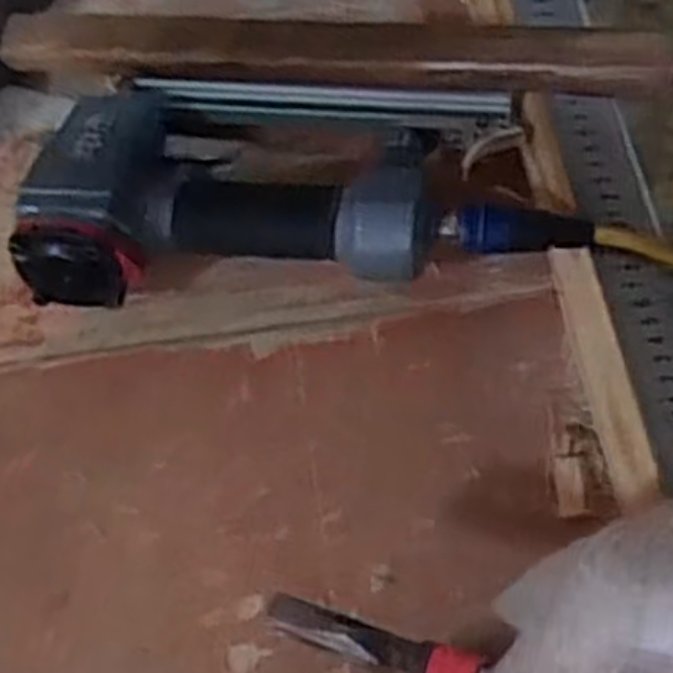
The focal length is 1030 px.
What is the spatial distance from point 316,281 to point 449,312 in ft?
0.24

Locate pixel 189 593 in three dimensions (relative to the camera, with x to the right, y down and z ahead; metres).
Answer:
(-0.066, 0.116, 0.473)

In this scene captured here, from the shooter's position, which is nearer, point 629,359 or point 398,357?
point 629,359

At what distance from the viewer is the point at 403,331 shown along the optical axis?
533mm

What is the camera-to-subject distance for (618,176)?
20.32 inches

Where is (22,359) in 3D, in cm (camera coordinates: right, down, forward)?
(-15.7, 1.1, 53.1)

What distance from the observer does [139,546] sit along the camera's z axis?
482 millimetres

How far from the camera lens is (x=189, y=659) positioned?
0.46 meters

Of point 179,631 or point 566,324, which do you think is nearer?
point 179,631

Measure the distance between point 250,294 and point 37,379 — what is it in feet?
0.38

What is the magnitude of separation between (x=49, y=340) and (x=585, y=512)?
281 mm

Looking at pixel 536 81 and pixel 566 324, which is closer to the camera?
pixel 536 81

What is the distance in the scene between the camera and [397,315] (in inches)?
21.15

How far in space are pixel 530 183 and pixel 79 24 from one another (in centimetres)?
25.5

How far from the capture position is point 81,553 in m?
0.48

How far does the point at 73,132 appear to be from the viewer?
0.52 metres

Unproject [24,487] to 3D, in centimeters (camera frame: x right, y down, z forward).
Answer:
(-14.6, 7.1, 49.7)

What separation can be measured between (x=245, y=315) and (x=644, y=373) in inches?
8.05

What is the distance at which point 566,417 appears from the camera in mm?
511

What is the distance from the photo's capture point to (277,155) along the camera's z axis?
578mm

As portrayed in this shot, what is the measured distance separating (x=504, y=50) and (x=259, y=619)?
11.10 inches
